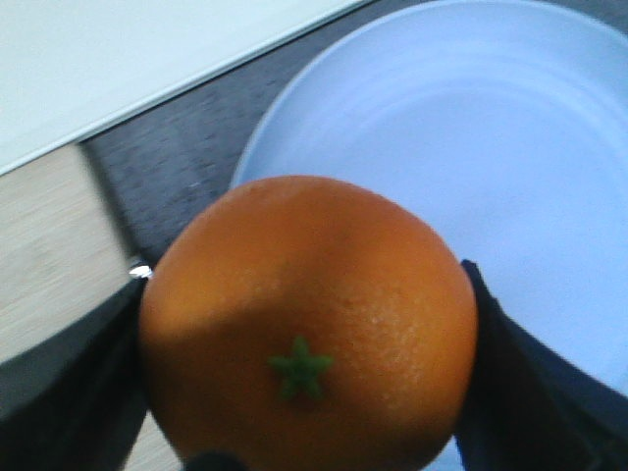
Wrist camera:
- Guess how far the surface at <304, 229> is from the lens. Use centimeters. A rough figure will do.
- 9cm.
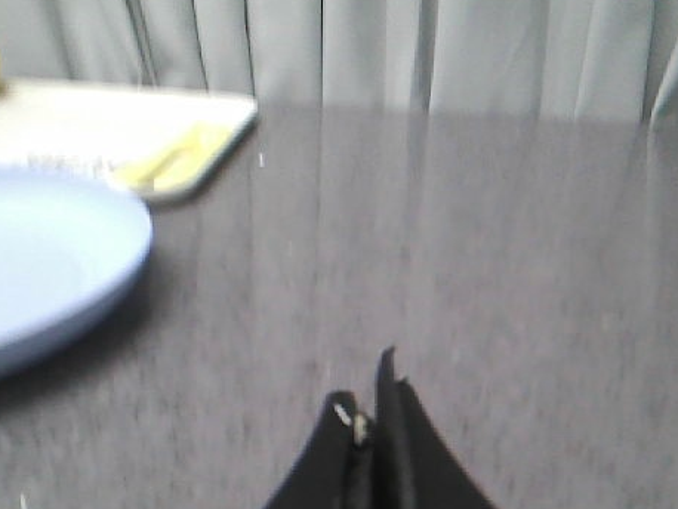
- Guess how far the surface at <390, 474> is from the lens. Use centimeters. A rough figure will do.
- 9cm.
